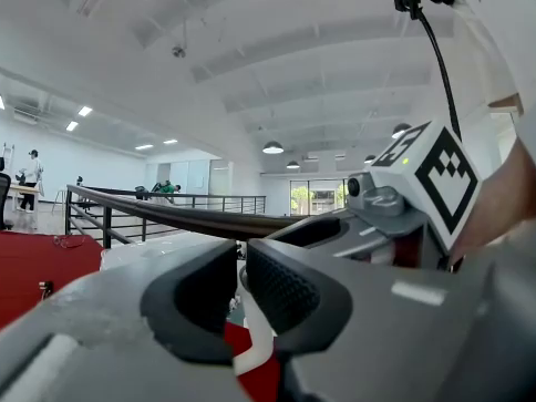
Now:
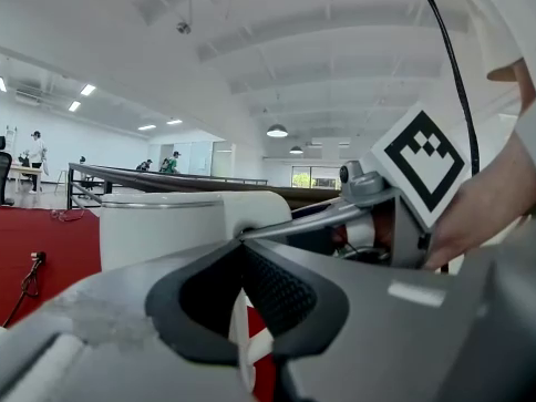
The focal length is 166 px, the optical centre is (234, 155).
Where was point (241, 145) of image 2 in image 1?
[238, 162]
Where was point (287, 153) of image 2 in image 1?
[284, 168]
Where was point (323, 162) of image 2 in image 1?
[321, 175]
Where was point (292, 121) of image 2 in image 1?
[288, 136]
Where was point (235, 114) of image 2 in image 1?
[231, 132]
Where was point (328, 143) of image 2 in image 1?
[324, 156]
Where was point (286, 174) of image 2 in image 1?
[284, 188]
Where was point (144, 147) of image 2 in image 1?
[141, 166]
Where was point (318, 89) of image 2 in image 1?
[311, 104]
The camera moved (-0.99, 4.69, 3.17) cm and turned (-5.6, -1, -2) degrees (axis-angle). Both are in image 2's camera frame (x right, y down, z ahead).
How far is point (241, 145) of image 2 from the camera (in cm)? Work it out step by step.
Same point in image 1: (238, 162)
Lens distortion: small
Without the rotation = (238, 162) rotated by (5.6, 1, 2) degrees = (241, 146)
Disparity in y = 146 - 145 = 1 px, too small to triangulate
Depth ≈ 539.5 cm
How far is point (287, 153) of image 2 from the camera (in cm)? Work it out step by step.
Same point in image 1: (284, 168)
Lens distortion: small
Without the rotation = (284, 168) rotated by (5.6, 1, 2) degrees = (287, 154)
Disparity in y = 154 - 153 = 1 px, too small to triangulate
Depth ≈ 578.9 cm
